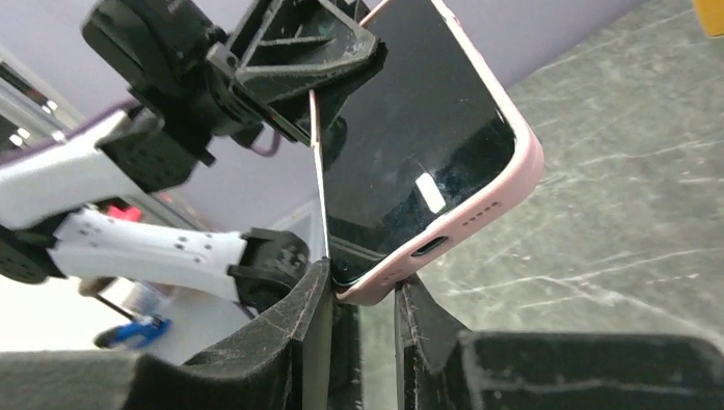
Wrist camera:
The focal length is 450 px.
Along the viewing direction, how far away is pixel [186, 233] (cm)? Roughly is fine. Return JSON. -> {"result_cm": 50}
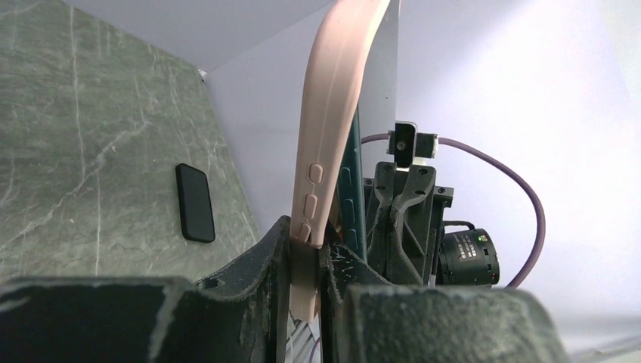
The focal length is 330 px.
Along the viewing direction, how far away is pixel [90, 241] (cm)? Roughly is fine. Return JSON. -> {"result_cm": 41}
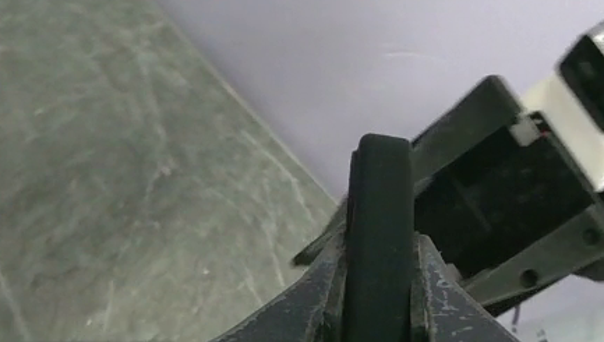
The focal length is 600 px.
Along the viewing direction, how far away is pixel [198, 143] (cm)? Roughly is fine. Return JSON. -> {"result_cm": 75}
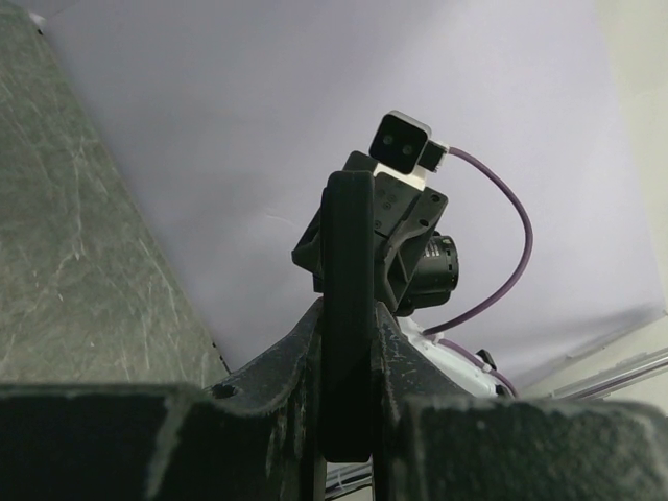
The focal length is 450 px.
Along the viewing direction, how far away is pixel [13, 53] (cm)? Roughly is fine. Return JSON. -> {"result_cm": 67}
